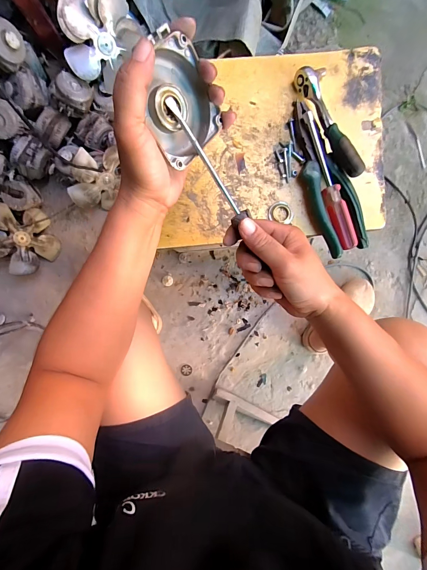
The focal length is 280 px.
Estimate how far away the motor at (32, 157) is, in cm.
71.5
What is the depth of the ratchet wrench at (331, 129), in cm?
35.6
